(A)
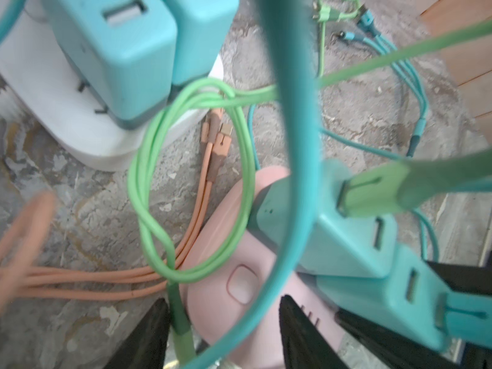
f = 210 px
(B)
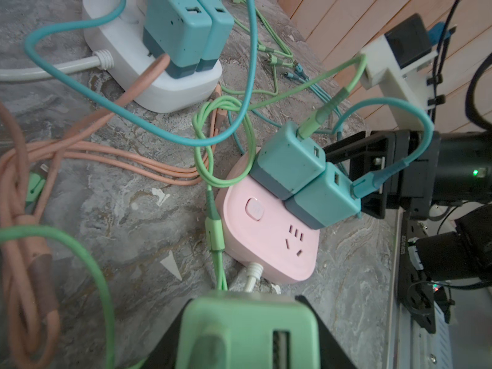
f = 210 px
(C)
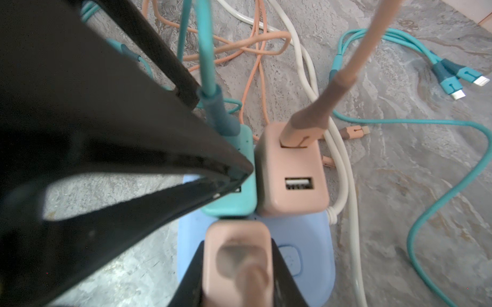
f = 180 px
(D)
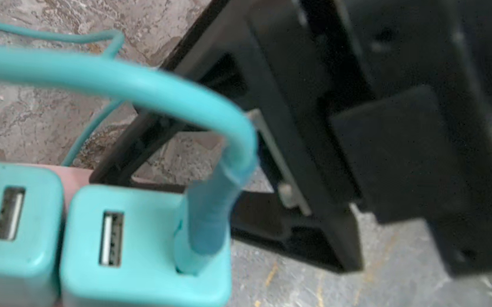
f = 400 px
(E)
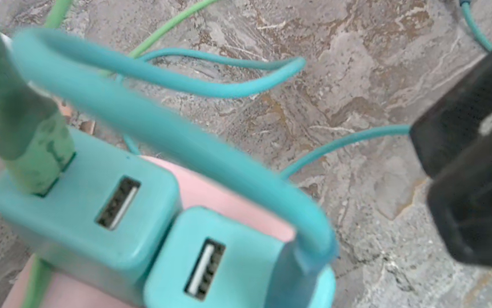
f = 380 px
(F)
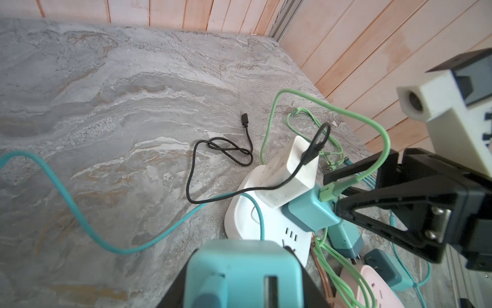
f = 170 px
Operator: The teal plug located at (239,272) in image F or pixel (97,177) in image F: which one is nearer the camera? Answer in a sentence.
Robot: The teal plug located at (239,272) in image F is nearer the lens.
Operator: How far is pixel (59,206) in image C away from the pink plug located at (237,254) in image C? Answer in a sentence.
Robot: My estimate is 17.0 centimetres.
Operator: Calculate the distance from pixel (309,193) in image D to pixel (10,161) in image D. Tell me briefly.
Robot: roughly 12.9 centimetres
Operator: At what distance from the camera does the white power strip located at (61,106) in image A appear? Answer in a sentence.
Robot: The depth is 8.1 centimetres.
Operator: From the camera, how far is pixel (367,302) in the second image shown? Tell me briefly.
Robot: About 24.0 centimetres.
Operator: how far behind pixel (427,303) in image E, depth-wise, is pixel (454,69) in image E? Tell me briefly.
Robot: Just about 5.2 centimetres.
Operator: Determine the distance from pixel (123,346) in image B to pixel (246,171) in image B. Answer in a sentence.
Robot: It comes to 12.5 centimetres.
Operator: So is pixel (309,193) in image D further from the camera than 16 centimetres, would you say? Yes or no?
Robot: No.
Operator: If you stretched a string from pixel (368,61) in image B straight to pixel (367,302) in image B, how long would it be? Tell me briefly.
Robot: 24.0 centimetres
